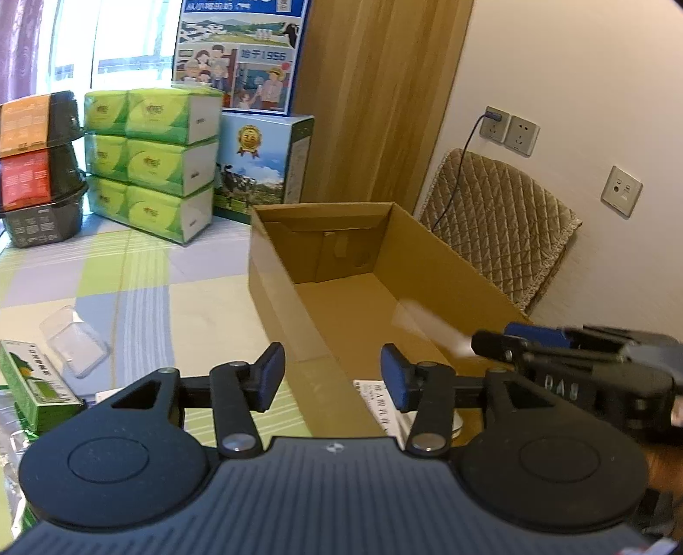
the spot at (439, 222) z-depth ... 85.7 centimeters.
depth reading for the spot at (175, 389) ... 8.0 centimeters.
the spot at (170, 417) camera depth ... 6.8 centimeters.
